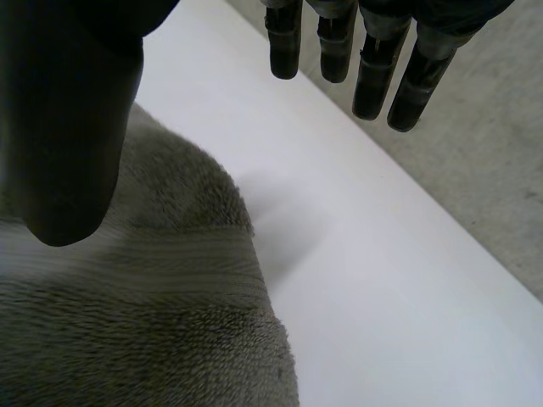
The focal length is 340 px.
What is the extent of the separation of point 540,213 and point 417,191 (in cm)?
17.7

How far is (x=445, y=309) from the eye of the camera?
40.5 cm

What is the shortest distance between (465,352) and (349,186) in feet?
0.782

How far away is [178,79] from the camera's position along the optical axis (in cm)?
45.7

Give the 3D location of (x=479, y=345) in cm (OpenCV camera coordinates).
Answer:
(24.8, 17.0, 38.9)

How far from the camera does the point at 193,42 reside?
527 mm

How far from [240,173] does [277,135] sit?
109 millimetres

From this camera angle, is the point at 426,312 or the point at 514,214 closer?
the point at 426,312

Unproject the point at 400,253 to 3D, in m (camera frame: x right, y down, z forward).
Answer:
(0.168, 0.068, 0.424)

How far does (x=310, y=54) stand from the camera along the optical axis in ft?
2.041

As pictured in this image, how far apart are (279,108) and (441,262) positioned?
32.3 cm

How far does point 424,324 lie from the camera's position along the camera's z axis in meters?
0.381

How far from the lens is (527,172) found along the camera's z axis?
499mm

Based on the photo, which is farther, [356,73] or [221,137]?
[356,73]

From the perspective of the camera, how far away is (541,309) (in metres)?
0.519

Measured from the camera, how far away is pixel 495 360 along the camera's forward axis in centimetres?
38.1

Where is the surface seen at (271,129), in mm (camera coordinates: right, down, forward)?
(5, -100, 469)

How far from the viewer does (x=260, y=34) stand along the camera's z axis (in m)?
0.660

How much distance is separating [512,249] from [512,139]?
0.181 metres

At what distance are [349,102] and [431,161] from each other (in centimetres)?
17.7

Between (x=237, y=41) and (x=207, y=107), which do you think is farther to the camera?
(x=237, y=41)
